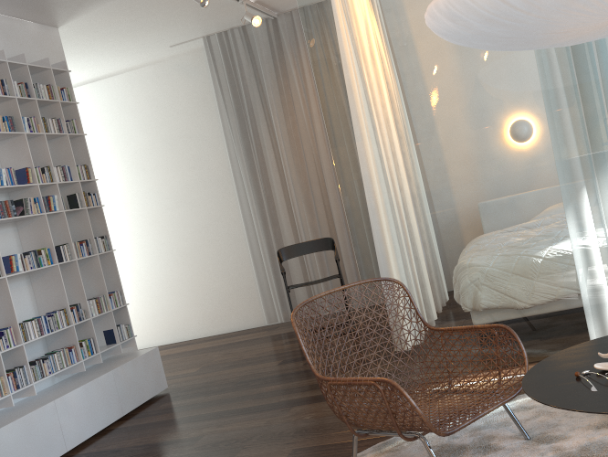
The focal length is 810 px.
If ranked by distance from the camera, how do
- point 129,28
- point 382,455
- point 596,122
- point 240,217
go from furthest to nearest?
point 240,217
point 129,28
point 596,122
point 382,455

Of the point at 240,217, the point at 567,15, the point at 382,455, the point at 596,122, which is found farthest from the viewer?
the point at 240,217

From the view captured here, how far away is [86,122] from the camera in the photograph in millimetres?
8316

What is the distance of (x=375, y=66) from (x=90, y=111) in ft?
16.1

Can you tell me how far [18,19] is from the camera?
572 cm

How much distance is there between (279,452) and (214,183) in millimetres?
4559

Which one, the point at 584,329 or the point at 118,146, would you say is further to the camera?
the point at 118,146

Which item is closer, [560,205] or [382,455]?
[382,455]

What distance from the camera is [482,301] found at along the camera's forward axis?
4.06 m

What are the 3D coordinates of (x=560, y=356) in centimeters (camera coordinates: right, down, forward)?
(78, 39, 242)

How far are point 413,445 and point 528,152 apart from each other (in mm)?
1545

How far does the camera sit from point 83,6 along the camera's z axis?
19.0 feet

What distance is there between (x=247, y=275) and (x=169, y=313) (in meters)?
0.95

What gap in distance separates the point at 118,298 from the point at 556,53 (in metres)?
3.43

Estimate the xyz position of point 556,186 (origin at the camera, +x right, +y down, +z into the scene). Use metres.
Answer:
(1.23, -0.20, 3.91)

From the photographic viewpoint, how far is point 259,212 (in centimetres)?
747

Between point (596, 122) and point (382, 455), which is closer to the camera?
point (382, 455)

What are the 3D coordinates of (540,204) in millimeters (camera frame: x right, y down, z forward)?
(1164, -119, 3935)

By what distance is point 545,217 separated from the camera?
3.93 m

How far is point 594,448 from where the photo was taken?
2849 mm

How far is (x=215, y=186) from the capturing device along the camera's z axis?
7974 millimetres

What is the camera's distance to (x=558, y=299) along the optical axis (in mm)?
3953

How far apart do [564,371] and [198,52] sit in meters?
6.26
